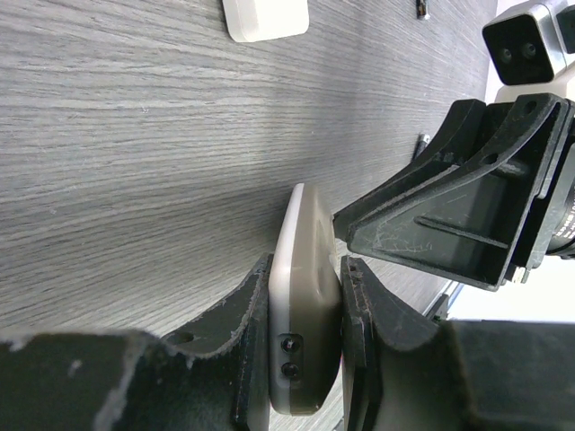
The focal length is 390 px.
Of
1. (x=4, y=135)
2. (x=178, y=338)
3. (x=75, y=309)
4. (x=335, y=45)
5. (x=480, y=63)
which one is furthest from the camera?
(x=480, y=63)

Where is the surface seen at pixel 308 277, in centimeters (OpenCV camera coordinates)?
(0.6, 1.7, 10.8)

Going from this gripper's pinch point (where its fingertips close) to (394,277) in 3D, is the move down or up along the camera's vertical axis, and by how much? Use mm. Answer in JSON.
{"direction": "down", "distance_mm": 48}

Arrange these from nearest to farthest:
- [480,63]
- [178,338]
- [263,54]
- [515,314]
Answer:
[178,338] → [263,54] → [480,63] → [515,314]

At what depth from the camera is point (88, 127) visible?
0.128 m

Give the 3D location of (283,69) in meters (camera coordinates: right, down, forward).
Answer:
(-0.002, -0.076, 0.202)

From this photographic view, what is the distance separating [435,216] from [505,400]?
6.61 inches

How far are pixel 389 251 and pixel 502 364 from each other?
159 millimetres

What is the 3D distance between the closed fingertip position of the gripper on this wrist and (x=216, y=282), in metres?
0.058

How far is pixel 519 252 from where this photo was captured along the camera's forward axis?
192 mm

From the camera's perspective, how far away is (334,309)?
108 mm

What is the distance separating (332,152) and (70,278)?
0.172m

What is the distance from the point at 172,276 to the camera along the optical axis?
0.539ft

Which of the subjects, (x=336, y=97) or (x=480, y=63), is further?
(x=480, y=63)

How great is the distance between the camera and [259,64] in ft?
0.610

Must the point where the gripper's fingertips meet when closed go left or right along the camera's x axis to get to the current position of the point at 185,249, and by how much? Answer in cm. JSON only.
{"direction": "left", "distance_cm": 5.3}

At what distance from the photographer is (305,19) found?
0.572ft

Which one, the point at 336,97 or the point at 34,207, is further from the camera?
the point at 336,97

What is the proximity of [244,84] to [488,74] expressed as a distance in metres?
0.657

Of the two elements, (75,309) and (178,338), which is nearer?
(178,338)

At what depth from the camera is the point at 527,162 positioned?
18.0 centimetres

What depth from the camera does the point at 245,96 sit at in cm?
18.3

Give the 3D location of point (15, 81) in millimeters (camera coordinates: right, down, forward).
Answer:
(-73, -36, 111)

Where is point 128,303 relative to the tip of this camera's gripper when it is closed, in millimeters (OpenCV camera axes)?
(-69, 14, 0)

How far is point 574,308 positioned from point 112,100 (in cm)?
85.9

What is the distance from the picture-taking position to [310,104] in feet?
0.744

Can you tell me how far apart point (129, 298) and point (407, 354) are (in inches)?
5.03
